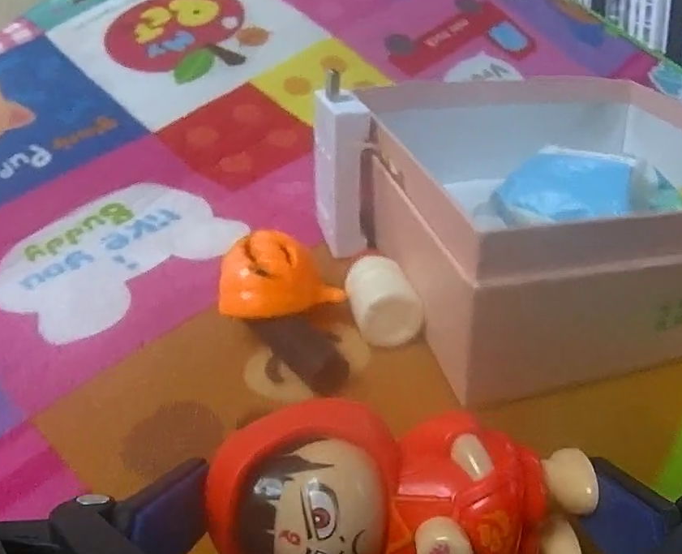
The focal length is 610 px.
what is distance of the point at column 503, row 271 to the camera
Options: 0.090 meters | 0.178 meters
-> 0.178 meters
Let me know the depth of the point at column 67, row 392.
Options: 0.222 meters | 0.331 meters
-> 0.222 meters
Is the point at column 54, row 541 more distant from the camera than 0.052 meters?
Options: Yes | No
-> Yes
In this picture, how far from the camera is the point at column 206, row 186?
Options: 0.240 meters | 0.615 meters | 0.150 meters | 0.384 meters
-> 0.384 meters
